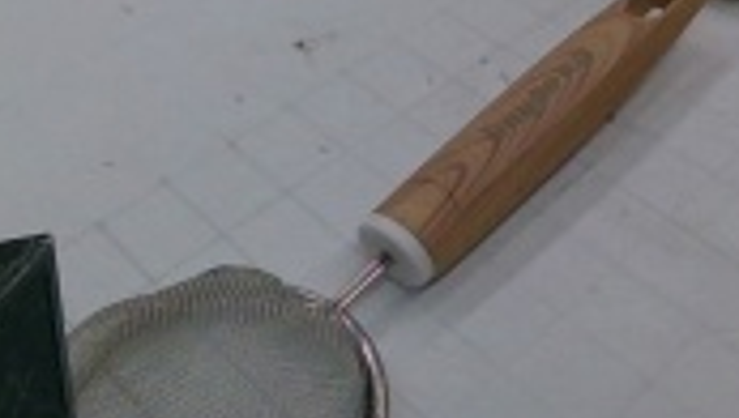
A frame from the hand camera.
> Find the distance between pixel 698,100 and the camera. (Unit: centimetres) Just the number.
24.5
> Find the distance between pixel 548,270 and the camera. (Unit: centimetres) Just the number.
21.0
> Find the distance between pixel 706,185 and the camera. (Unit: centimetres) Just the number.
22.5
